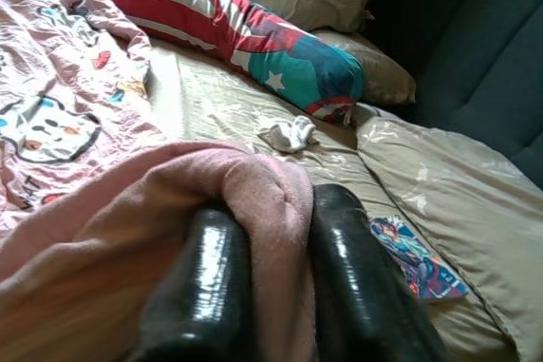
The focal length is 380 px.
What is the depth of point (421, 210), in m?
0.81
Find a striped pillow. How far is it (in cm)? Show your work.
Location: (239, 31)
Edge pixels: (225, 61), (254, 3)
Size in the image = √((254 − 225)² + (61 − 3)²) = 65 px
Actual size ≈ 19.8 cm
Distance from the camera = focal length × actual size / size in the image = 380 × 19.8 / 65 = 115.8 cm
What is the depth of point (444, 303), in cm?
66.1
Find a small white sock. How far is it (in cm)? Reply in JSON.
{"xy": [288, 136], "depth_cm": 92.0}
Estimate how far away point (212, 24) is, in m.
1.16
